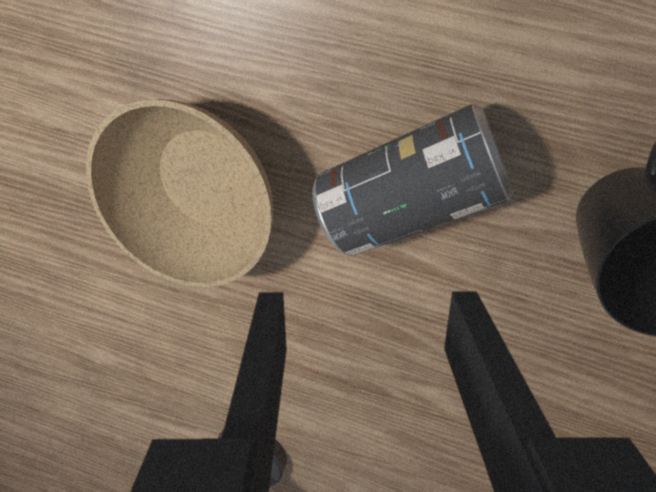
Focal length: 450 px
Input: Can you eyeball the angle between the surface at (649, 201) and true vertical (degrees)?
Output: About 3 degrees
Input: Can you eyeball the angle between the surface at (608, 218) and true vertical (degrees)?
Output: About 4 degrees
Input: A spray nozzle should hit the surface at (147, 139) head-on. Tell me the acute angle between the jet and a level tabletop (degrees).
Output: About 40 degrees
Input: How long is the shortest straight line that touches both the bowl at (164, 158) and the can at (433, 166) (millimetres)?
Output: About 31 mm
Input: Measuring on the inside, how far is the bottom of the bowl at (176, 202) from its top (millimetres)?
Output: About 48 mm
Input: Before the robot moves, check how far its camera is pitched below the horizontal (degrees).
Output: About 58 degrees
